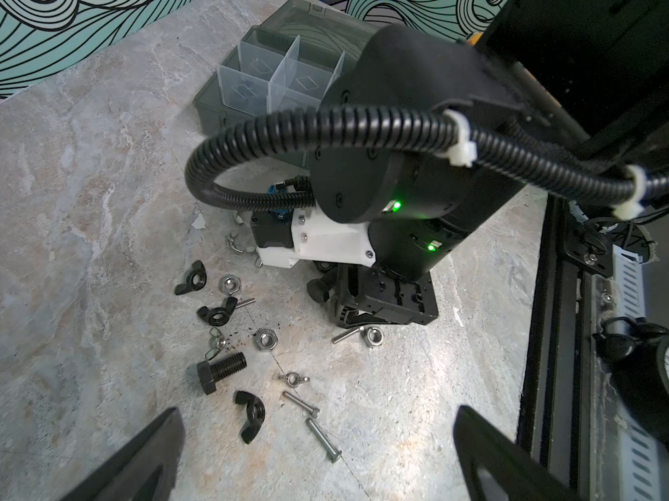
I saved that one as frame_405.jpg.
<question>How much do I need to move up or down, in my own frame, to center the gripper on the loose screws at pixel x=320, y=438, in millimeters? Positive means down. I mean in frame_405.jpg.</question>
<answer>+160</answer>
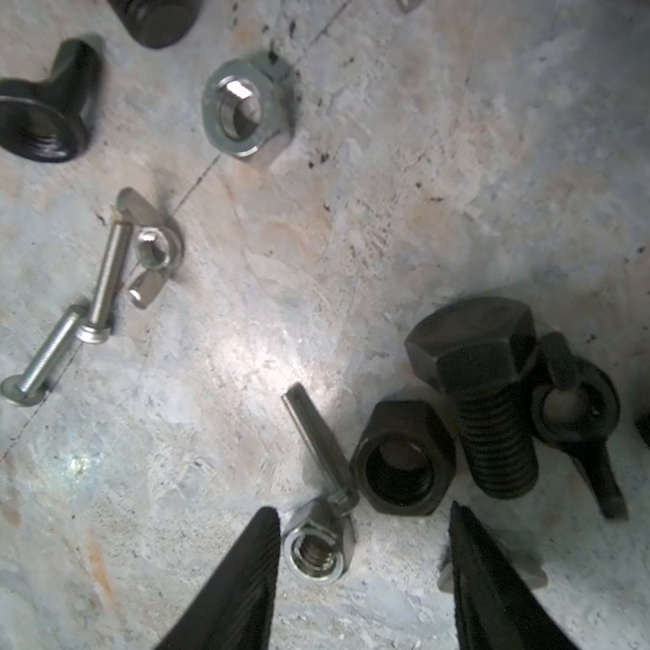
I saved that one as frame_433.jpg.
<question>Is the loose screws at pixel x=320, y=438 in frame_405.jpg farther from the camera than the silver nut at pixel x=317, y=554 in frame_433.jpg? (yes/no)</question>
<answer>yes</answer>
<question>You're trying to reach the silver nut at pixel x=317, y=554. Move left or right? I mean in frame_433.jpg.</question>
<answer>left</answer>
